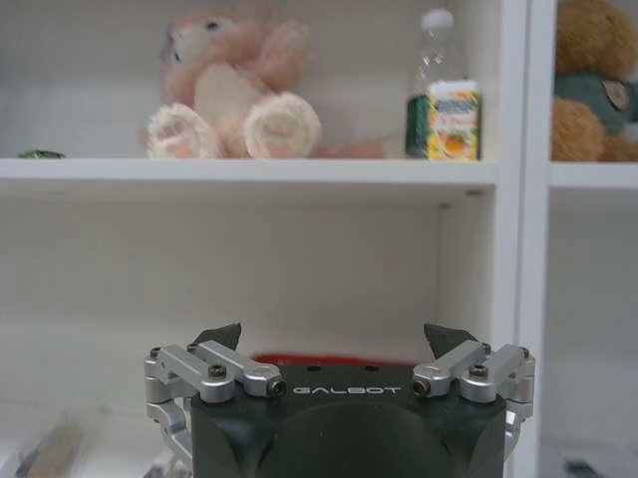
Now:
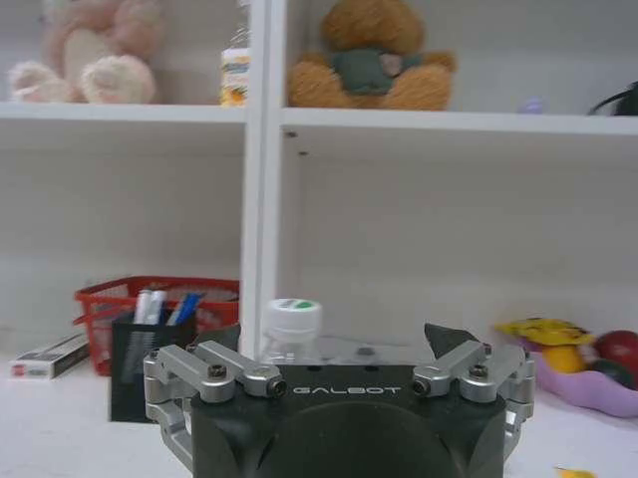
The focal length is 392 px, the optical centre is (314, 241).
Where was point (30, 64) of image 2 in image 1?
[177, 108]
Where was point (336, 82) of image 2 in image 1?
[598, 123]
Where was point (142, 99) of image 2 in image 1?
[312, 148]
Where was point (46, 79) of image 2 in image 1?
[195, 126]
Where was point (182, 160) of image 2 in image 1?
[317, 213]
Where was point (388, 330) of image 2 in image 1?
[581, 426]
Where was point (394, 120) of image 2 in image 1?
out of view
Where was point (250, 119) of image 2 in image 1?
[502, 179]
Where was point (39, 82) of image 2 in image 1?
[187, 130]
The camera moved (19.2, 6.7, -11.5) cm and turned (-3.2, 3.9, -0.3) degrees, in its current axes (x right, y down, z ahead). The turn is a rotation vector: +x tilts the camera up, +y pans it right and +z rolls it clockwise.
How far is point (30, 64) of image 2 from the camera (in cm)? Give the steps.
Same point in image 1: (177, 108)
Lens distortion: small
Without the rotation = (177, 108) rotated by (3.2, -3.9, 0.3) degrees = (144, 78)
Shift in x = 144 − 30 = 114 px
Pixels from centre = 144 − 314 = -170 px
Depth = (focal length × move right − pixels from centre × move ahead) ÷ shift = (392 × 19.2 − (-170) × (-11.5)) ÷ 114 = (7526.4 − 1955) ÷ 114 = 5571.4 ÷ 114 = 48.9 cm
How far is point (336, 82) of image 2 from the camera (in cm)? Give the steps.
Same point in image 1: (598, 123)
Lens distortion: small
Without the rotation = (598, 123) rotated by (3.2, -3.9, 0.3) degrees = (564, 106)
Shift in x = 564 − 336 = 228 px
Pixels from centre = 564 − 314 = 250 px
Depth = (focal length × move right − pixels from centre × move ahead) ÷ shift = (392 × 19.2 − 250 × (-11.5)) ÷ 228 = (7526.4 − (-2875)) ÷ 228 = 10401.4 ÷ 228 = 45.6 cm
